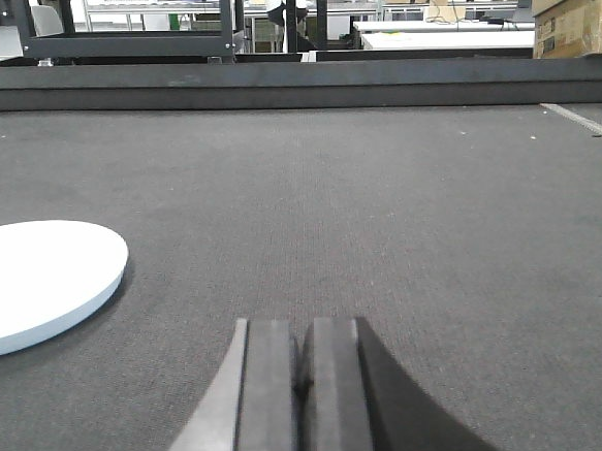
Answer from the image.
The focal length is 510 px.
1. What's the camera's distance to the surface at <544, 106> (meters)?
0.936 m
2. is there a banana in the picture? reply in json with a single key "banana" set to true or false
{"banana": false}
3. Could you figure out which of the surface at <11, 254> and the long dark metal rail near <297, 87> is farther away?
The long dark metal rail near <297, 87>
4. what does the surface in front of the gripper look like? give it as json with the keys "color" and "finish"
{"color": "dark gray", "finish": "matte"}
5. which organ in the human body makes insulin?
the pancreas
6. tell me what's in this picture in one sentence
a gripper's dark fingers point out over a mostly empty dark gray surface, with a white rounded object at the left edge and a dark rail, some framework and a bit of cardboard at the back.
